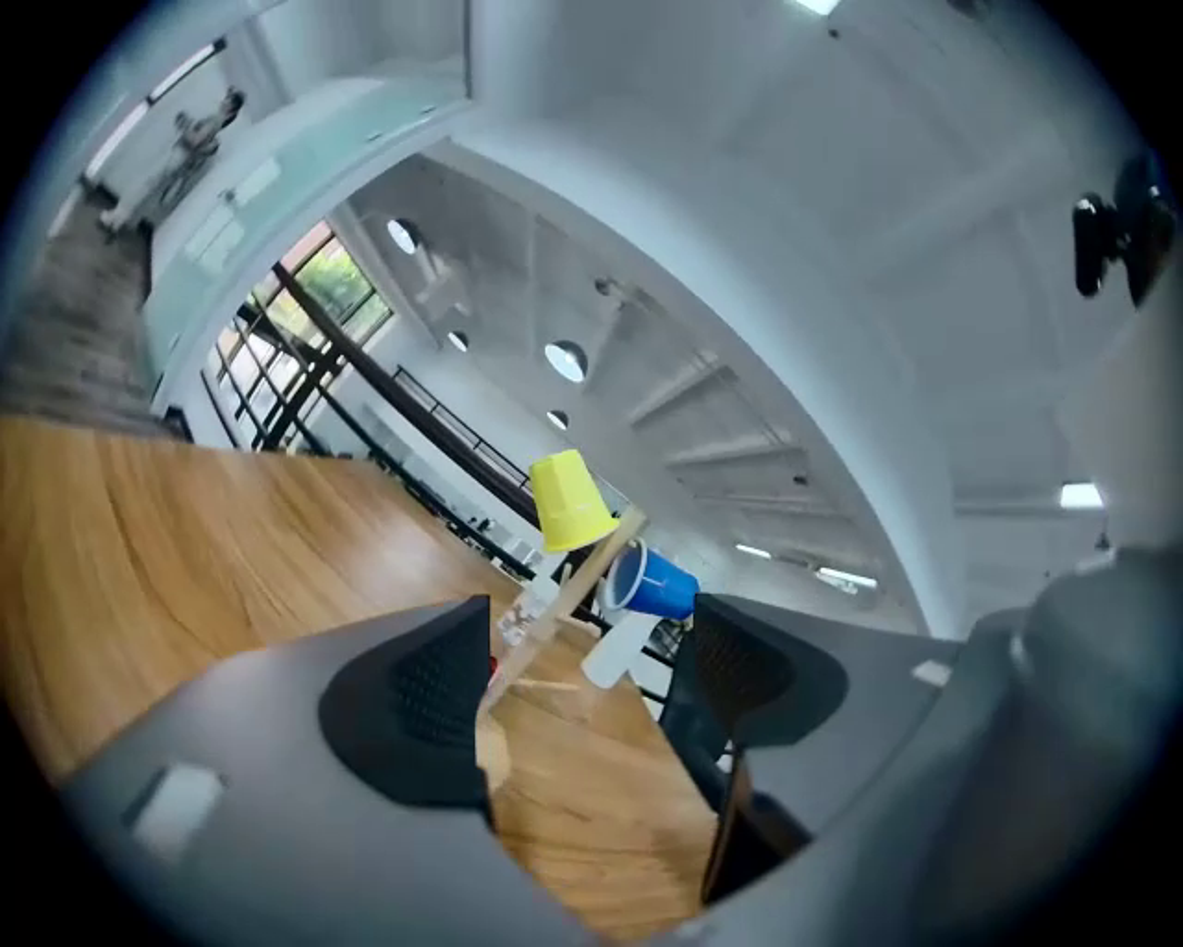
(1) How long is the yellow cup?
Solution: 7.6 centimeters.
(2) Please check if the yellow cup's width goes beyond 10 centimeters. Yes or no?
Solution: No.
